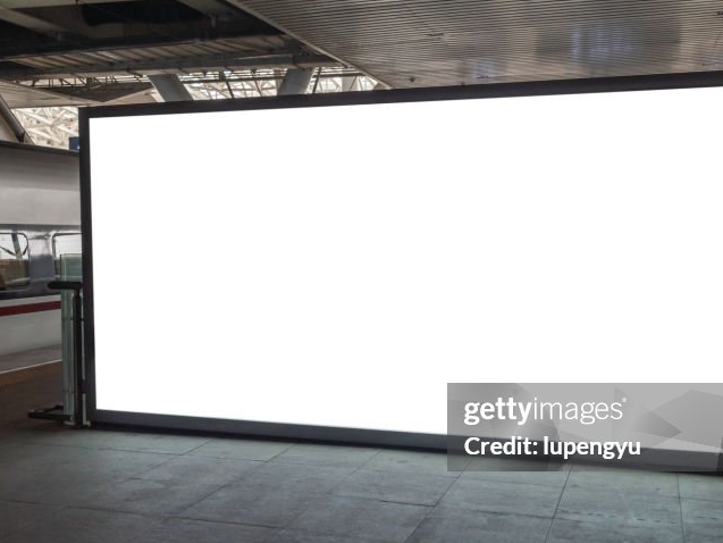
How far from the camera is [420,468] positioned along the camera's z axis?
6.13 meters

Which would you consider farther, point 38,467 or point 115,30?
point 115,30

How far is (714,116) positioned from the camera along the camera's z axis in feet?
19.3

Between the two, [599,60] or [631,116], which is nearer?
[631,116]

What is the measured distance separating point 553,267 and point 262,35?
1313 cm

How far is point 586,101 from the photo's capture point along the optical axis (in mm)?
6102

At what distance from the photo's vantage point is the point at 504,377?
628 centimetres

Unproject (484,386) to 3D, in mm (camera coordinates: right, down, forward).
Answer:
(886, 835, 6338)

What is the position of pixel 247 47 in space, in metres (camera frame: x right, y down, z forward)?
(-2.46, -4.84, 18.96)

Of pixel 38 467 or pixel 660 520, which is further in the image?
pixel 38 467

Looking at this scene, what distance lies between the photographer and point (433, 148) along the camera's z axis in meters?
6.40

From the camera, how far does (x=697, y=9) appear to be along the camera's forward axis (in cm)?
1149

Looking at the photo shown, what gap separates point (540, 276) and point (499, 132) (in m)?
1.06

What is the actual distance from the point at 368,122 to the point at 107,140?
7.49 ft

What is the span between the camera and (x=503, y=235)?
6.24 m

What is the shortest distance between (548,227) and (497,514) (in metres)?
2.07

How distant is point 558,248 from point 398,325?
4.22ft

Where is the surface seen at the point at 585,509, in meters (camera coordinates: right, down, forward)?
(1.34, 1.42, 5.24)

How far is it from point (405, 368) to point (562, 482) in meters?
1.40

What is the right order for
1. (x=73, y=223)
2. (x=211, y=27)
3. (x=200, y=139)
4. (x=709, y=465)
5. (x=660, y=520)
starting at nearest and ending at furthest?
1. (x=660, y=520)
2. (x=709, y=465)
3. (x=200, y=139)
4. (x=73, y=223)
5. (x=211, y=27)

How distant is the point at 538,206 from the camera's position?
6.18m

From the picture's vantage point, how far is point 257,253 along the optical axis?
6.90m

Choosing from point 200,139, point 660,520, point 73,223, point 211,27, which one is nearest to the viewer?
point 660,520
